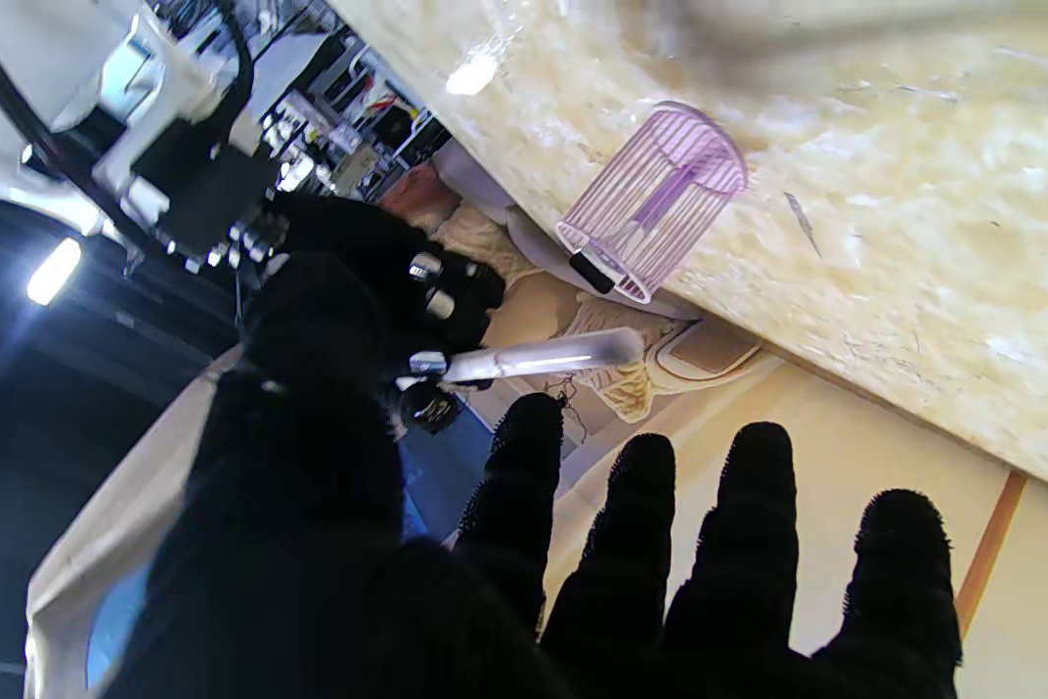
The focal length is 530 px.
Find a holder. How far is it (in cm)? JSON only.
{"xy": [655, 201], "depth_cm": 34.4}
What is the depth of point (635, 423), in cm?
61.5
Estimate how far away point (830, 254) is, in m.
0.34
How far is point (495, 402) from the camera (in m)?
0.75
